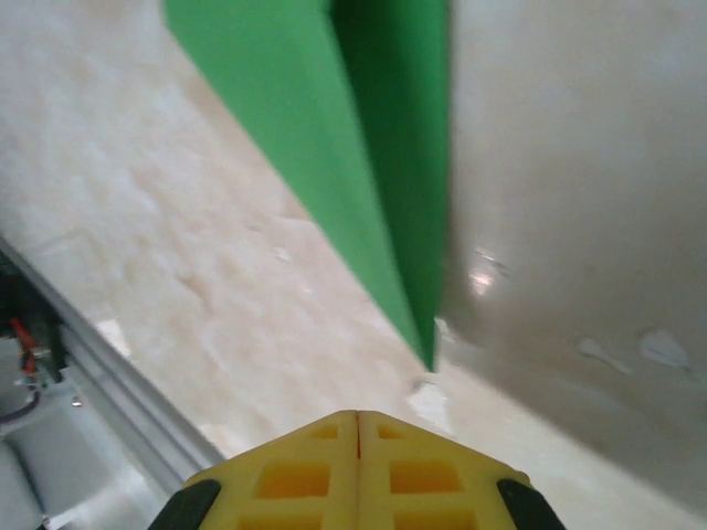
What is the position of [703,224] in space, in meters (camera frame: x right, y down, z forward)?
(0.057, -0.007, 0.070)

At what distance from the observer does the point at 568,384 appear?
91 mm

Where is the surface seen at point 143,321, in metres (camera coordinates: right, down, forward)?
(-0.109, 0.027, 0.224)

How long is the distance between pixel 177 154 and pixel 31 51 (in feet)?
0.438

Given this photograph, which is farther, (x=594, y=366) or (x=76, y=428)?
(x=76, y=428)

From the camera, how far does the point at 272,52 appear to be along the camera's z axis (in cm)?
11.3

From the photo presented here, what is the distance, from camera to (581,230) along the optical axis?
0.081m

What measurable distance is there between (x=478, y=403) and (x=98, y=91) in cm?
19.6

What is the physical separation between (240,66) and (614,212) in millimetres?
104

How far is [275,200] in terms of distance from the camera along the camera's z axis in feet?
0.439

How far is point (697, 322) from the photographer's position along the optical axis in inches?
2.91

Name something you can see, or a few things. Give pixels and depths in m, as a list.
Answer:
- paper (365, 166): 0.089 m

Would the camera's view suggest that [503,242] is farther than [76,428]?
No

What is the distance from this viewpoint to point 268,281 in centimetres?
14.7

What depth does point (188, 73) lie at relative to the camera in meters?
0.143

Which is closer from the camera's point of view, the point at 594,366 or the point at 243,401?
the point at 594,366

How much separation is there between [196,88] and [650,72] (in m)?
0.128

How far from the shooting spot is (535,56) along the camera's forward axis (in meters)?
0.078
